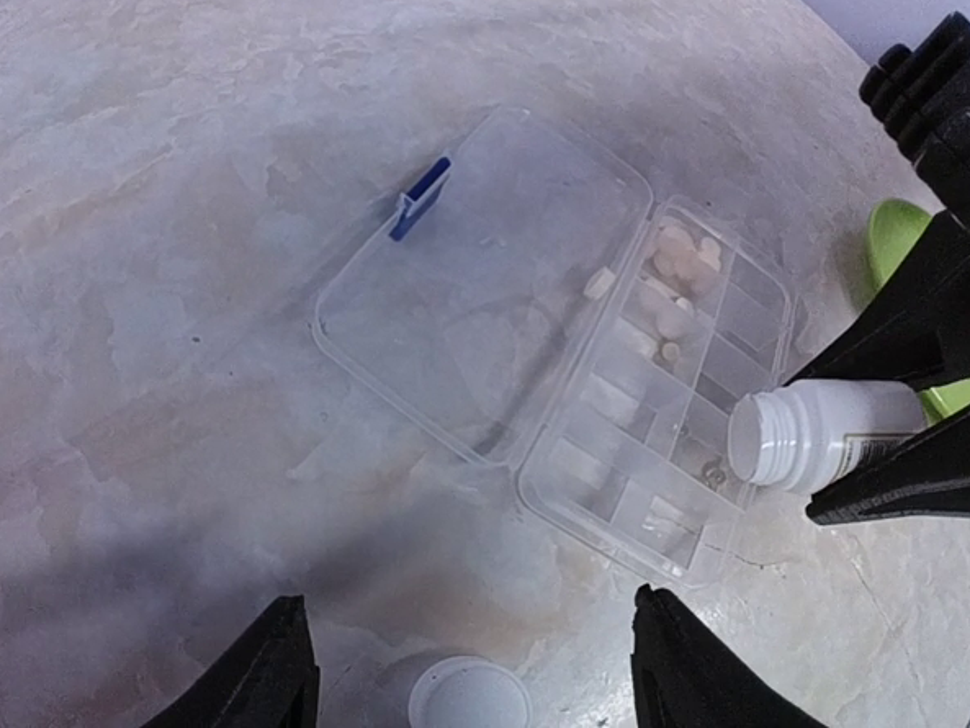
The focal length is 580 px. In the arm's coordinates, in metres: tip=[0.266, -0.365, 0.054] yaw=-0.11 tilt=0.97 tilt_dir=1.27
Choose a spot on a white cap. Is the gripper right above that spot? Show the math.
White cap: pixel (468, 699)
Spot straight below the gripper: (424, 621)
Gap right in the image: about 0.011 m
Gap up in the image: about -0.022 m
Image right, in the arm's axes = (cos(yaw), sin(yaw)) = (cos(-0.11), sin(-0.11)) = (0.994, -0.110)
Image up, in the arm's axes = (-sin(yaw), cos(yaw)) = (0.110, 0.994)
Move = gap right * image right + gap up * image up = 0.011 * (0.994, -0.110) + (-0.022) * (0.110, 0.994) = (0.009, -0.023) m
New position = tip + move = (0.266, -0.365) + (0.009, -0.023) = (0.275, -0.388) m
Length of the move = sqrt(0.009^2 + (-0.023)^2) = 0.025 m
Lined up (within 0.02 m)? 0.025 >= 0.02, so no
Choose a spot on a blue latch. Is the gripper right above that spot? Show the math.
Blue latch: pixel (421, 198)
Spot straight below the gripper: (424, 621)
Gap right in the image: about -0.005 m
Gap up in the image: about 0.123 m
Image right, in the arm's axes = (cos(yaw), sin(yaw)) = (cos(-0.11), sin(-0.11)) = (0.994, -0.110)
Image up, in the arm's axes = (-sin(yaw), cos(yaw)) = (0.110, 0.994)
Move = gap right * image right + gap up * image up = -0.005 * (0.994, -0.110) + 0.123 * (0.110, 0.994) = (0.009, 0.123) m
New position = tip + move = (0.266, -0.365) + (0.009, 0.123) = (0.275, -0.242) m
Length of the move = sqrt(0.009^2 + 0.123^2) = 0.123 m
Lined up (within 0.02 m)? 0.123 >= 0.02, so no
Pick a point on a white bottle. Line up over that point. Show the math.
White bottle: pixel (800, 437)
Spot straight below the gripper: (424, 621)
Gap right in the image: about 0.088 m
Gap up in the image: about 0.037 m
Image right, in the arm's axes = (cos(yaw), sin(yaw)) = (cos(-0.11), sin(-0.11)) = (0.994, -0.110)
Image up, in the arm's axes = (-sin(yaw), cos(yaw)) = (0.110, 0.994)
Move = gap right * image right + gap up * image up = 0.088 * (0.994, -0.110) + 0.037 * (0.110, 0.994) = (0.092, 0.027) m
New position = tip + move = (0.266, -0.365) + (0.092, 0.027) = (0.358, -0.338) m
Length of the move = sqrt(0.092^2 + 0.027^2) = 0.096 m
Lined up to begin with (within 0.02 m)? 0.096 >= 0.02, so no
